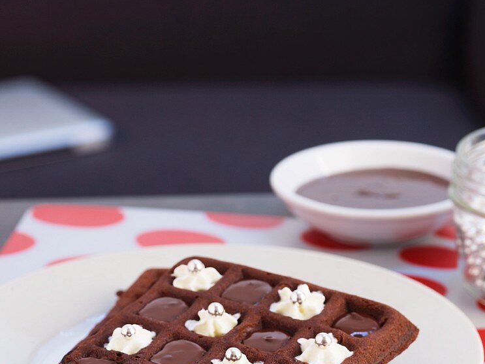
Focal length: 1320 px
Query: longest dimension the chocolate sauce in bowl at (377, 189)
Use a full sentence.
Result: The maximum extent of the chocolate sauce in bowl at (377, 189) is roughly 3.3 inches.
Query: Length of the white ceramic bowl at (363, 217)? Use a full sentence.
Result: The real-world length of the white ceramic bowl at (363, 217) comes to approximately 3.9 inches.
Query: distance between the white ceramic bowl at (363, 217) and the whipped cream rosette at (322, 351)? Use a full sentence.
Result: As the crow flies, the white ceramic bowl at (363, 217) to the whipped cream rosette at (322, 351) is 6.9 inches.
